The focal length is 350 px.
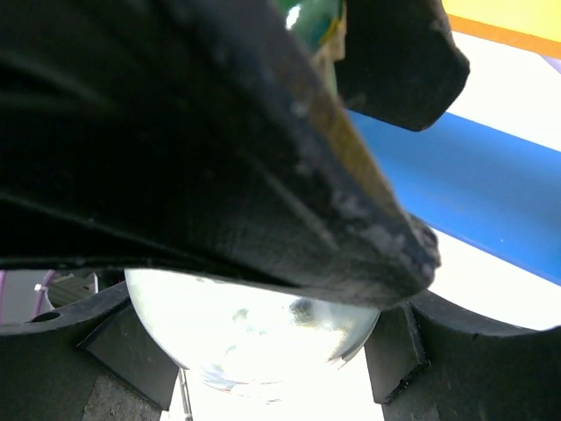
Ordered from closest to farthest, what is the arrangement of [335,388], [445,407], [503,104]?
[445,407], [335,388], [503,104]

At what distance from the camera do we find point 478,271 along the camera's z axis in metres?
0.426

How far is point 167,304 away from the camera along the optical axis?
0.077m

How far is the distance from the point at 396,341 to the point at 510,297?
426mm

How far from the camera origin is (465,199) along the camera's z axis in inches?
18.41

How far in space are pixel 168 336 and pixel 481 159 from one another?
0.530 meters

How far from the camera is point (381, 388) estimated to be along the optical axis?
0.081 metres

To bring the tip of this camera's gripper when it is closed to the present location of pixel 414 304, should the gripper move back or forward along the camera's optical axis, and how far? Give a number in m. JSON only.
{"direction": "back", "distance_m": 0.065}

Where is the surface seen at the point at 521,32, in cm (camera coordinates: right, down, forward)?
(15.7, -11.9, 22.9)

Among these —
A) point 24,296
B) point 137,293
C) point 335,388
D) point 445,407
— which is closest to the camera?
point 445,407

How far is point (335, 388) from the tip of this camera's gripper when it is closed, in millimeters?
293

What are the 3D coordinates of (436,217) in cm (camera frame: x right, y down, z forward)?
(19.9, 1.1, 45.9)

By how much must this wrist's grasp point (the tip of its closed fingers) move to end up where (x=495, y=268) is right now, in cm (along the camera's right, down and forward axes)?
(26.5, 5.6, 27.7)

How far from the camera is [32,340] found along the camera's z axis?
46 mm

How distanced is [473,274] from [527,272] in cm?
6.6

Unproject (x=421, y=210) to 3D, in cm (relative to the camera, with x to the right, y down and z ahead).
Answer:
(18.1, 0.1, 46.5)

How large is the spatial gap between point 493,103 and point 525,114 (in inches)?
1.96

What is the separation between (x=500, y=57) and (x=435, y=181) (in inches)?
12.54

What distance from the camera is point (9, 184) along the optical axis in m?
0.037

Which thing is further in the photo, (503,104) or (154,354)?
(503,104)

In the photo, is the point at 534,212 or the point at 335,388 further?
the point at 534,212

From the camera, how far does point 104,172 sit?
0.038 metres

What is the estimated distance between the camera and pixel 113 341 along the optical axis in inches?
2.59

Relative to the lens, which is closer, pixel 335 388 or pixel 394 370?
pixel 394 370

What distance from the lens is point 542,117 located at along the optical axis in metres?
0.539

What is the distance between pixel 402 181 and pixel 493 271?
0.529 ft

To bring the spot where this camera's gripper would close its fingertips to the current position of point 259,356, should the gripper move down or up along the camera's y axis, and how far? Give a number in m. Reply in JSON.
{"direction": "down", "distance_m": 0.020}
